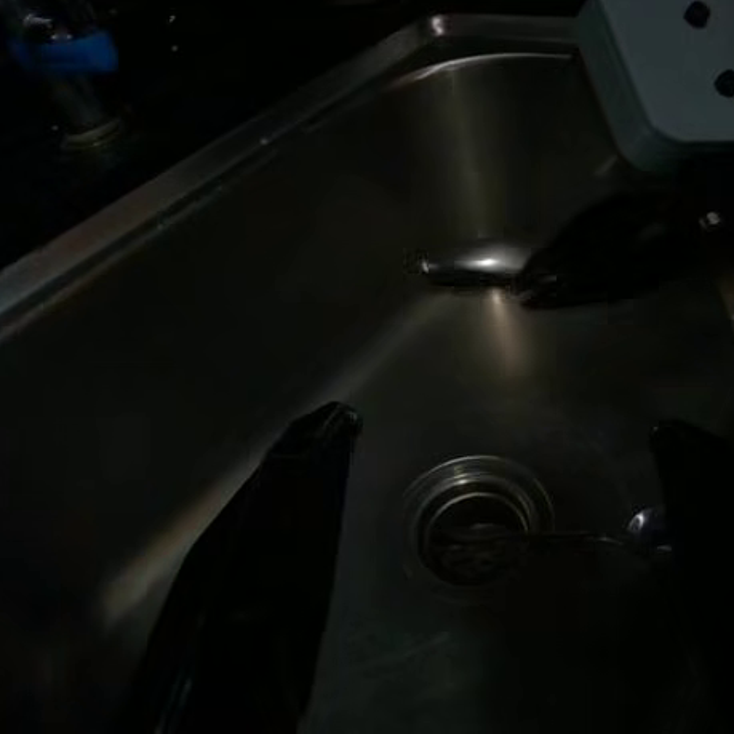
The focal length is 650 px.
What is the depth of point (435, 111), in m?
0.48
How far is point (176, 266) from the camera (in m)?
0.38
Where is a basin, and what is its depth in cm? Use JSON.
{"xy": [125, 370], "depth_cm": 37.4}
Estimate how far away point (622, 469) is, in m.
0.45
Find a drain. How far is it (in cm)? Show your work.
Position in the image: (470, 501)
Edges: (406, 522), (552, 522)
Size in pixels = 552 - 406 = 146 px
True size ≈ 9.8 cm
Depth = focal length × true size / size in pixels = 650 × 9.8 / 146 = 43.6 cm
